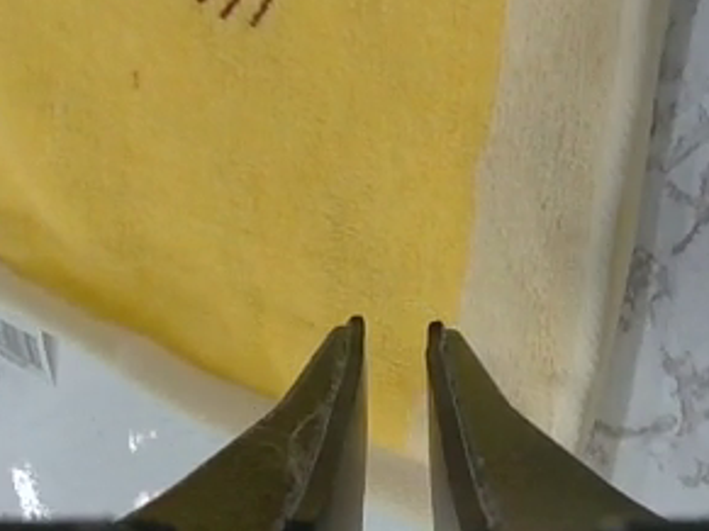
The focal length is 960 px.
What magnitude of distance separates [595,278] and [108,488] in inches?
7.22

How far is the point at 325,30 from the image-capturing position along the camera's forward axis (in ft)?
0.641

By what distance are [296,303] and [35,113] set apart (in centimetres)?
9.1

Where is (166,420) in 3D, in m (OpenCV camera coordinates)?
(-0.052, 0.043, 0.273)

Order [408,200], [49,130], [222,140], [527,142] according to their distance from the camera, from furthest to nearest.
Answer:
[49,130]
[222,140]
[408,200]
[527,142]

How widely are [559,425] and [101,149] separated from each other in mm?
131

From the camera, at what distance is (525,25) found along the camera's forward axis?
167 millimetres

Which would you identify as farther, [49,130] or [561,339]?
[49,130]

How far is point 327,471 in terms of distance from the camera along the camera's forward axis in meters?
0.092

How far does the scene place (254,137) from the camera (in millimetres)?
213

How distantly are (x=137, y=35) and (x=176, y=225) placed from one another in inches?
1.81

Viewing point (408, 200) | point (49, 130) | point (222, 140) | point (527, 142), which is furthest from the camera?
point (49, 130)

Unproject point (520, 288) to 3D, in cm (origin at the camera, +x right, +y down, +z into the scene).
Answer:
(3.2, 0.4, 18.5)

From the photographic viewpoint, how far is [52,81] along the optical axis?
24.6cm

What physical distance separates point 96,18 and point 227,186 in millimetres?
55

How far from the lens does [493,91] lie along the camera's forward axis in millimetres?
175

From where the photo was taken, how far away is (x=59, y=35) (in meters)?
0.242

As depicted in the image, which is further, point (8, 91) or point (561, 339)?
point (8, 91)

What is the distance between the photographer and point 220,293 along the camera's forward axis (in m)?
0.234

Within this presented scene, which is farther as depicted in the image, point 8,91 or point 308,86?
point 8,91

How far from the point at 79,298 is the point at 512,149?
13.9 cm

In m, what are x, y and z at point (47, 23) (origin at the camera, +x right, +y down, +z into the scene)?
(-0.078, -0.062, 0.243)

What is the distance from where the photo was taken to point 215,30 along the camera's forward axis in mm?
212
